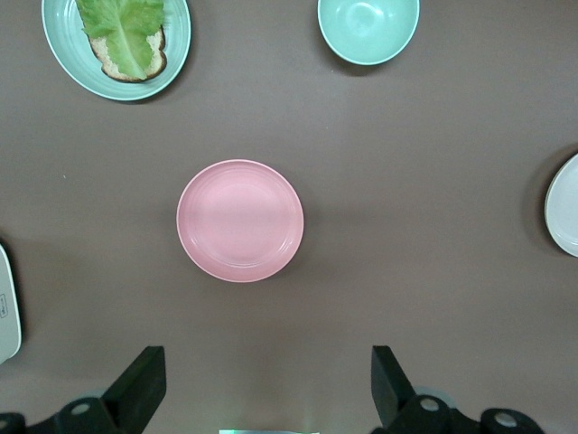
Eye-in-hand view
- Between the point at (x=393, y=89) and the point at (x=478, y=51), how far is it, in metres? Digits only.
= 0.14
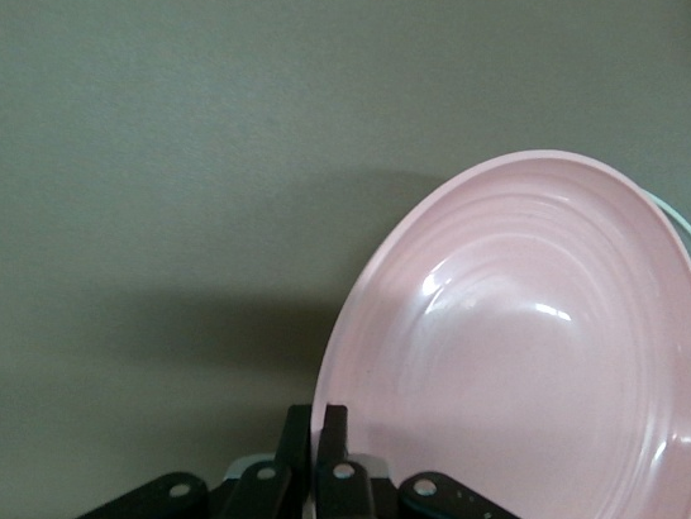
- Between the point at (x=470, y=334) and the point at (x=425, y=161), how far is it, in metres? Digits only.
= 0.08
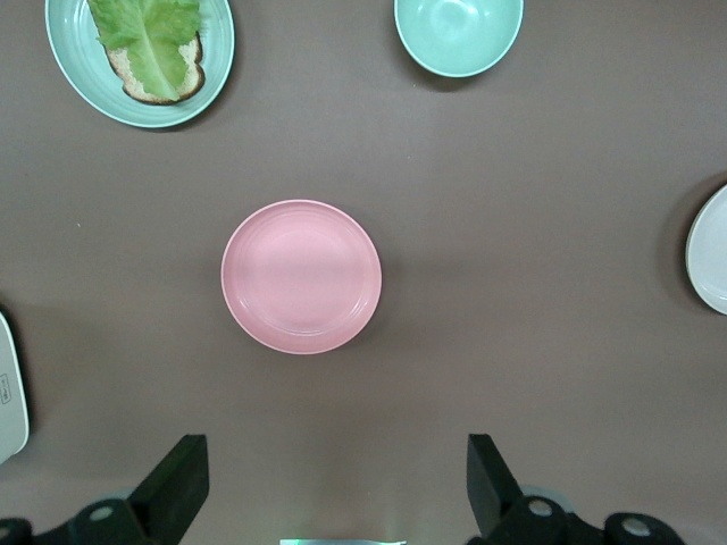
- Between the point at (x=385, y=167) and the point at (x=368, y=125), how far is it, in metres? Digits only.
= 0.05
